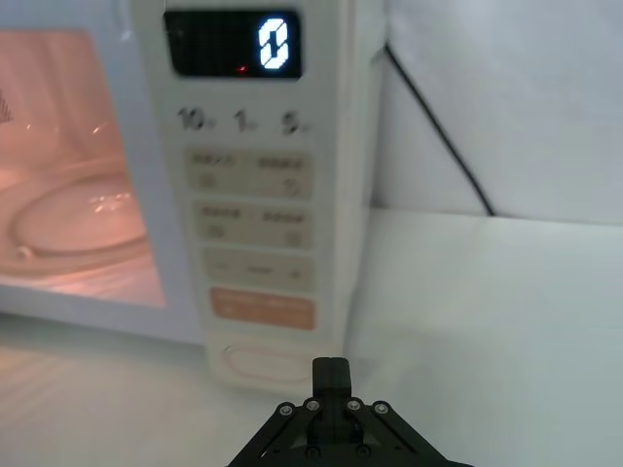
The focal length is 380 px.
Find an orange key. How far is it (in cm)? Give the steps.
Pixel: (264, 307)
Opposite edges: (211, 301), (315, 315)
Apparent size = √((315 - 211)² + (315 - 301)²) = 105 px
Physical size ≈ 5.9 cm
Depth = focal length × physical size / apparent size = 380 × 5.9 / 105 = 21.4 cm
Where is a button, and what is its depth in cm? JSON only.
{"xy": [268, 361], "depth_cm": 23.1}
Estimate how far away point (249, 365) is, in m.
0.237
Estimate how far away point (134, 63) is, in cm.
15.1
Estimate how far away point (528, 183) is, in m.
0.441
